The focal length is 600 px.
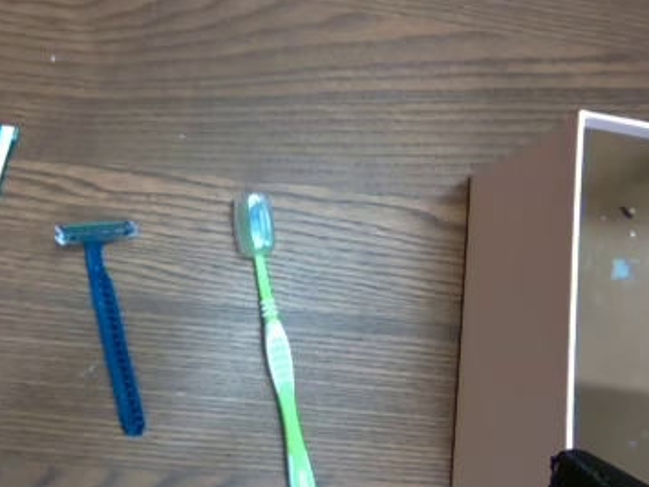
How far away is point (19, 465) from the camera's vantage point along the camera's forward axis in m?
0.282

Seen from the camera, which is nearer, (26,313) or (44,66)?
(26,313)

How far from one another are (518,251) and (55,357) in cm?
24.4

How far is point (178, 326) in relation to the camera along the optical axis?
316 millimetres

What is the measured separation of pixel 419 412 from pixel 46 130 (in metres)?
0.263

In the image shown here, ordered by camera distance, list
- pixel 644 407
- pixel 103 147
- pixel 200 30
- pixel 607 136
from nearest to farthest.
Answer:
1. pixel 607 136
2. pixel 103 147
3. pixel 200 30
4. pixel 644 407

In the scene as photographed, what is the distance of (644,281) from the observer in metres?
0.392

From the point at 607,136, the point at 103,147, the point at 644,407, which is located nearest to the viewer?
the point at 607,136

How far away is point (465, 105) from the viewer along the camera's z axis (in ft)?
1.271

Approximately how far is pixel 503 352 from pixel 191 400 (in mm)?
163

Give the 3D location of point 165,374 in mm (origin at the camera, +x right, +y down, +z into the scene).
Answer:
(-86, 70, 310)

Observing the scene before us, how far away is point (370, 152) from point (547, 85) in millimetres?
133

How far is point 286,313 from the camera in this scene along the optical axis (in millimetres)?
332

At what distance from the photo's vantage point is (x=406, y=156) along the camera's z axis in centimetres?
37.0

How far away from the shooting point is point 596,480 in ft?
0.281

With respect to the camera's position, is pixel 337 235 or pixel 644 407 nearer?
pixel 337 235

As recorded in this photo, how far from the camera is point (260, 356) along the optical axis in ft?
1.064

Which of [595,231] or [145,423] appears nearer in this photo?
[145,423]

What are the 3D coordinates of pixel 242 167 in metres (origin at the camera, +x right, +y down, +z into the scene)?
(-0.048, -0.044, 0.343)

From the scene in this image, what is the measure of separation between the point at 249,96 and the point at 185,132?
45 millimetres

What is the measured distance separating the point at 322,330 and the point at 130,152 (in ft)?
0.484

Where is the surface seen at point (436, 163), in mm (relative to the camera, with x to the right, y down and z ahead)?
(67, -48, 374)

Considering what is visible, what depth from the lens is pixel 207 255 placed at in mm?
328
